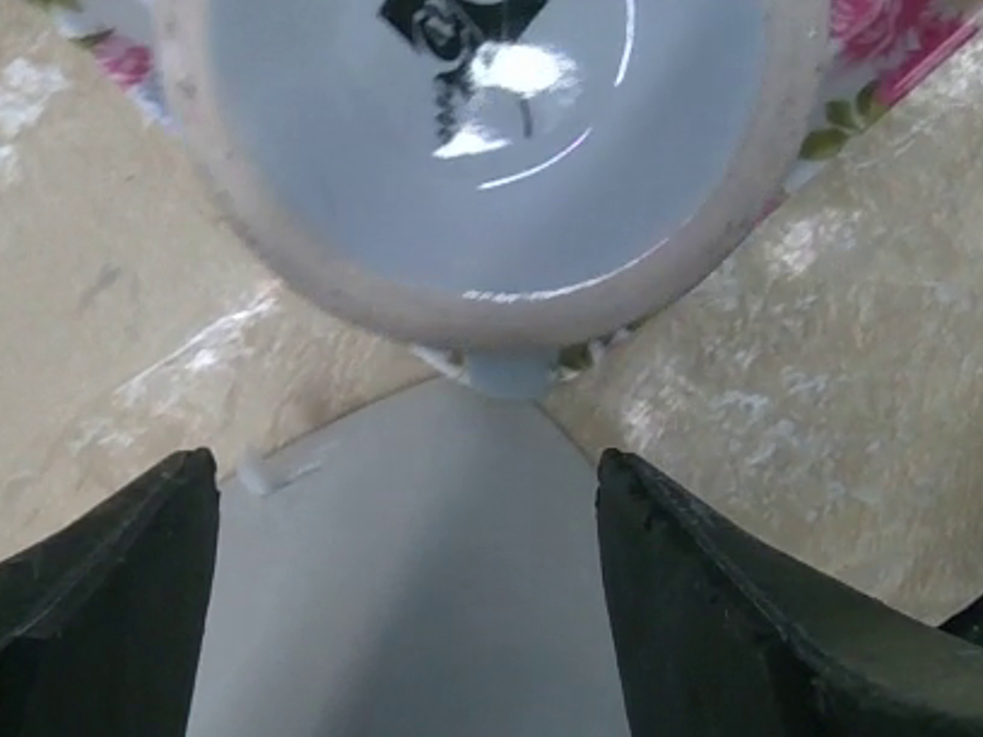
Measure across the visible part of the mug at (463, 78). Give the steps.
True size ≈ 6.4 cm
Opposite edges: (165, 78), (817, 78)
Size in the image = 817 − 165 = 652 px
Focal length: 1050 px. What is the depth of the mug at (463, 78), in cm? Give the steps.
Depth = focal length × true size ÷ size in the image = 1050 × 6.4 ÷ 652 = 10.3 cm
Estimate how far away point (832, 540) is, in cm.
22.3
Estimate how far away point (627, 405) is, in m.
0.220
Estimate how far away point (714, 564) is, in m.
0.099
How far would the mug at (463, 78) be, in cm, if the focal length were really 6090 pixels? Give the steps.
Depth = focal length × true size ÷ size in the image = 6090 × 6.4 ÷ 652 = 59.8 cm
